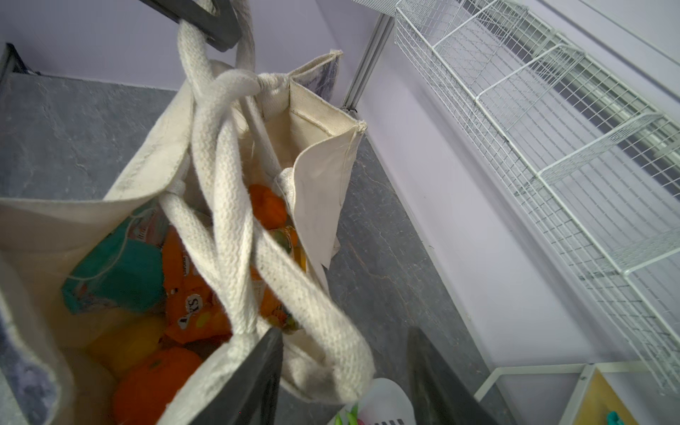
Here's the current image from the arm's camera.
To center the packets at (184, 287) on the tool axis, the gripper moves 17.5 centimetres left and 10.9 centimetres down.
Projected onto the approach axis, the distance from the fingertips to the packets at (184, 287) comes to 13.9 centimetres.
